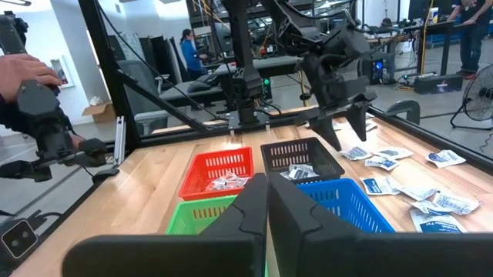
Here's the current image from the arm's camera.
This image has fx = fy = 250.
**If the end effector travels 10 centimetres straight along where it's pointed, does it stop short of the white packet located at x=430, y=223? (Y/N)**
Y

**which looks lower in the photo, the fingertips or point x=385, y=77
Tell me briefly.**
The fingertips are lower in the photo.

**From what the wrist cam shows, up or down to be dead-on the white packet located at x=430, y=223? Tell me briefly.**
Needs to go down.

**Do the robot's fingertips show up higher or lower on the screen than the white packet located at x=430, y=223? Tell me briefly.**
In the photo, the robot's fingertips appear higher than the white packet located at x=430, y=223.

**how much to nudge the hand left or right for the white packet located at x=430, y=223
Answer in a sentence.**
My estimate is 21.8 centimetres to the right.

